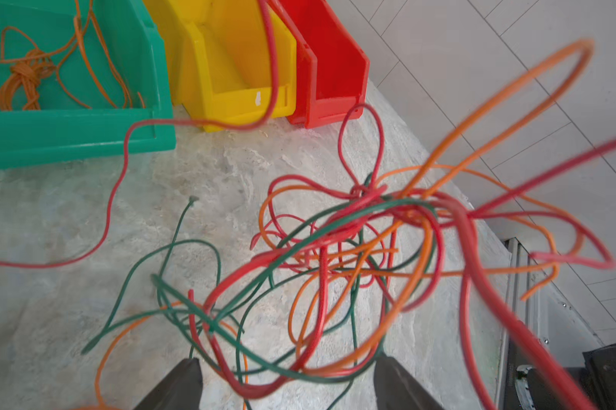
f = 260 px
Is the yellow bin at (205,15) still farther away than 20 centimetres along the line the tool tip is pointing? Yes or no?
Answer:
yes
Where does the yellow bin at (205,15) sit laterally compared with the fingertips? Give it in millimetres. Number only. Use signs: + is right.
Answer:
-104
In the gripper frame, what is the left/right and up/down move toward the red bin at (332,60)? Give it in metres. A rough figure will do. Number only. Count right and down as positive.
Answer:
[0.06, -0.12]
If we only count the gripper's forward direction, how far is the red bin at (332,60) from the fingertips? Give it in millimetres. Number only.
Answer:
357
